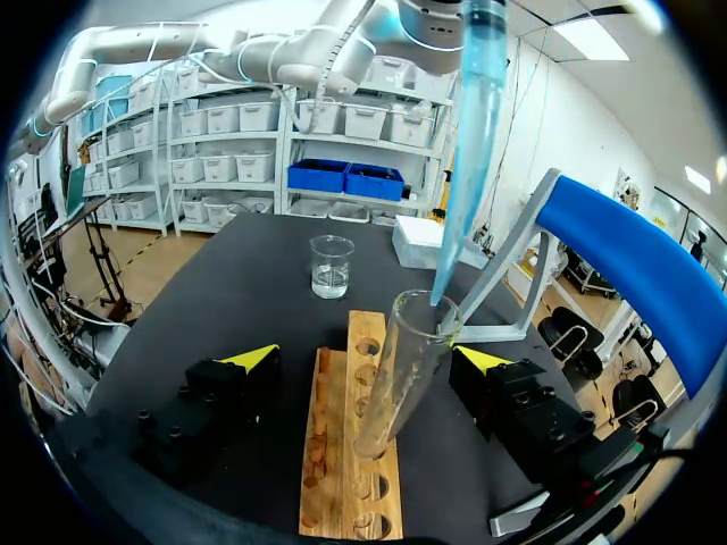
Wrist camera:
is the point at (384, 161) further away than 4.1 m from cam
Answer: No
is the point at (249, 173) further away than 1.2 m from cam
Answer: Yes
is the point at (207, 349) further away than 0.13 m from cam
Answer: Yes
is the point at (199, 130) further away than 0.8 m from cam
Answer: Yes
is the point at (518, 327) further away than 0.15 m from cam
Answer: Yes
